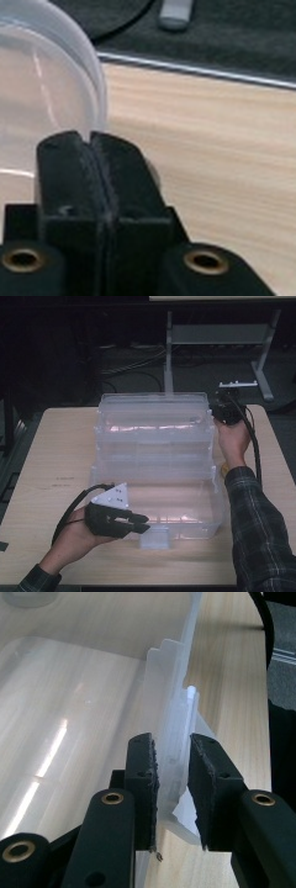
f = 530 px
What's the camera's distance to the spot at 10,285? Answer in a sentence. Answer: Its depth is about 6.4 cm.
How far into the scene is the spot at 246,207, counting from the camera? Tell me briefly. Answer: About 27.0 cm from the camera.
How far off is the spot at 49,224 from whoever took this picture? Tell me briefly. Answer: 7.6 cm from the camera.
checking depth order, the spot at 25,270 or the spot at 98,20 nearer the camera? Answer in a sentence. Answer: The closer one is the spot at 25,270.
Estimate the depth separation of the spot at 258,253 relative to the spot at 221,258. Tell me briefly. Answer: by 18.1 cm
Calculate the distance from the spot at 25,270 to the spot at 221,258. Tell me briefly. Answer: 2.7 cm or so.
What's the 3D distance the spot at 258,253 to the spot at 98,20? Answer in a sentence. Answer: My estimate is 119.2 cm.
